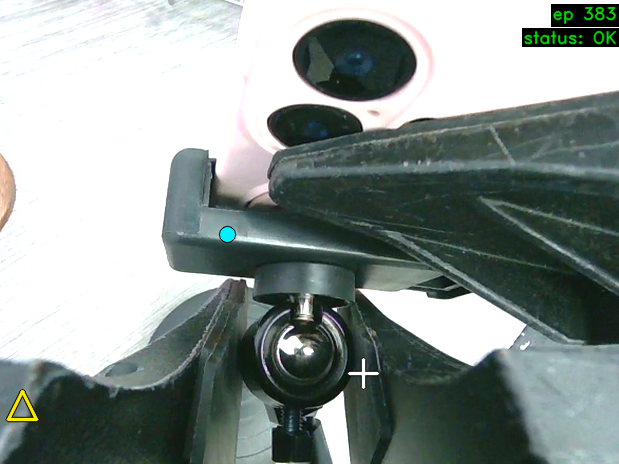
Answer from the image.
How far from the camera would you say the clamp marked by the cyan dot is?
Its depth is about 3.6 inches.
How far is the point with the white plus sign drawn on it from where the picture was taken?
It's about 3.4 inches away.
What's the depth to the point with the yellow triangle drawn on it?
Roughly 1.3 inches.
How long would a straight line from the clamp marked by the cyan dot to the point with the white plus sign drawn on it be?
1.6 inches
